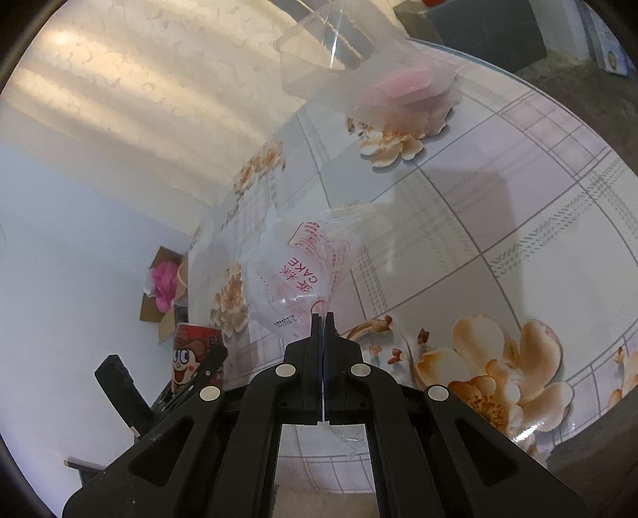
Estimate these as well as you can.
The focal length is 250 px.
[request] The spot at pixel 315,205 vs the spot at pixel 377,309: is the first one nearer the camera? Answer yes or no.
[reply] No
[request] how far away is the spot at pixel 499,189 from the camera in this shot
[reply] 13.1 cm
[request] Is the spot at pixel 198,228 or the spot at pixel 438,150 the nearer one?
[reply] The spot at pixel 438,150
[request] Okay, the spot at pixel 292,374 versus the spot at pixel 166,148: which one's closer to the camera?
[reply] The spot at pixel 292,374
[request] How far is the spot at pixel 315,205 located from the spot at pixel 166,148?
[reply] 110.2 cm
[request] In the actual world, the spot at pixel 292,374 is how far from the spot at pixel 198,228?
[reply] 63.7 cm
